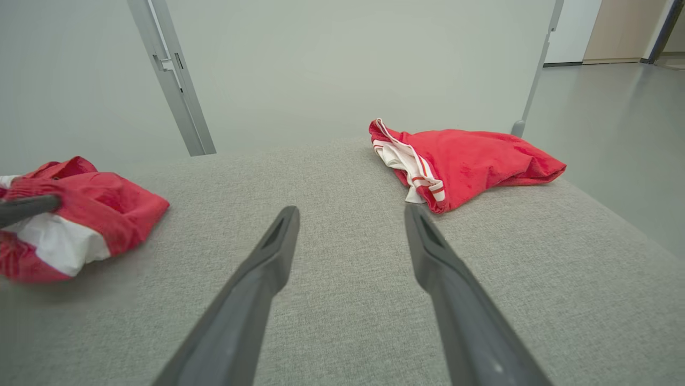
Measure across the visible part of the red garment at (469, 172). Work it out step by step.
Actual span ≈ 19.8 cm
Edge pixels: (386, 163), (548, 182)
Span in pixels = √((548 − 386)² + (182 − 163)²) = 163 px
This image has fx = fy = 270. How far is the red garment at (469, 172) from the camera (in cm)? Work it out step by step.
Distance = focal length × actual span / span in pixels = 270 × 19.8 / 163 = 32.8 cm
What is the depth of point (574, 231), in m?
0.252
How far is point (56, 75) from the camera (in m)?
0.589
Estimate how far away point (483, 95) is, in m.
0.772
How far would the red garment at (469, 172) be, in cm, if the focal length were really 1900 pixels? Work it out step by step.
Distance = focal length × actual span / span in pixels = 1900 × 19.8 / 163 = 230.8 cm
